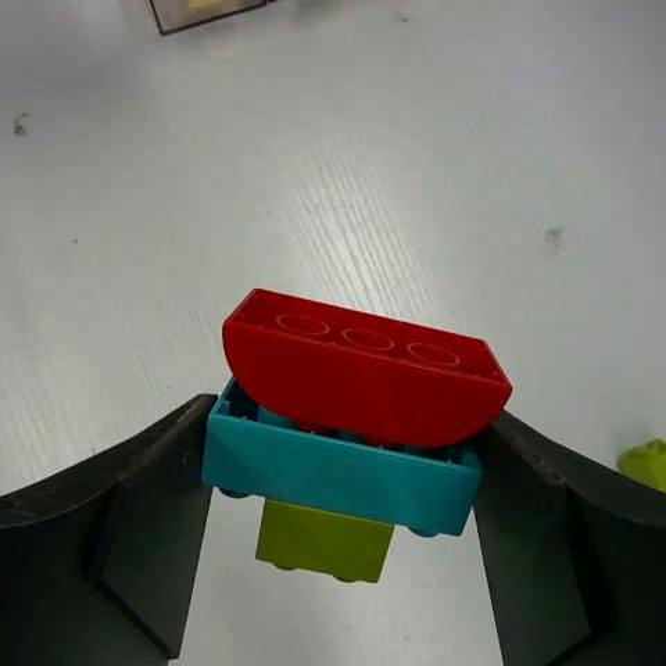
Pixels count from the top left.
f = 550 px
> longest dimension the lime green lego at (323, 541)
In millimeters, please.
30 millimeters.
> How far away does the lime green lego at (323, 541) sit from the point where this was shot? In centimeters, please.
13 centimeters.
